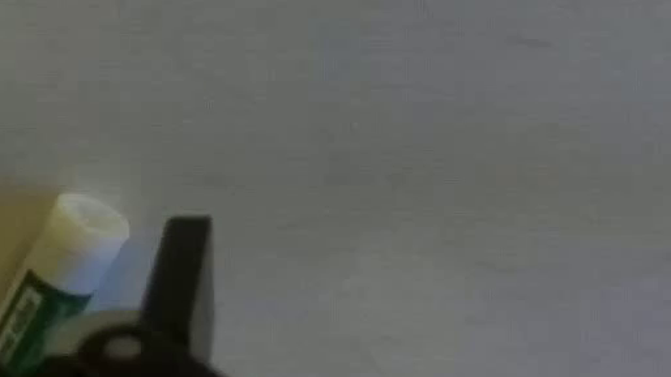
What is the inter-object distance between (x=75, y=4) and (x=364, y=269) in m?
0.095

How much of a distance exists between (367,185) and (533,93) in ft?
0.149

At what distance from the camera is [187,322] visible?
0.126 meters

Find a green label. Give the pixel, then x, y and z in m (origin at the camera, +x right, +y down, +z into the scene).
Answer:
[59,282], at (-0.063, 0.021, 0.218)

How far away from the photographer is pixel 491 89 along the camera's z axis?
229mm

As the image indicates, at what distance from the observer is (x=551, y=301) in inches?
9.88

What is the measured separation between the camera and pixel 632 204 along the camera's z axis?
24.3cm

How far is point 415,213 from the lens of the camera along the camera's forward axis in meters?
0.238

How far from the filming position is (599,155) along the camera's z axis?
0.781ft

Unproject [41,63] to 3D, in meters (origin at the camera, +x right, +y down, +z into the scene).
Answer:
(-0.068, -0.029, 0.216)

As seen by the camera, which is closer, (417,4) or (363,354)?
(417,4)

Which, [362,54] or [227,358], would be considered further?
[227,358]

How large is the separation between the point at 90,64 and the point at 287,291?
7.4 centimetres

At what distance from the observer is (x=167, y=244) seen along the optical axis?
0.145 m

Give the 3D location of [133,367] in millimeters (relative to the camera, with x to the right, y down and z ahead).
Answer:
(-24, 21, 113)

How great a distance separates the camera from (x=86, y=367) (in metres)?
0.112

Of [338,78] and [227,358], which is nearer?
[338,78]

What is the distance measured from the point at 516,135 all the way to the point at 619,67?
0.095ft
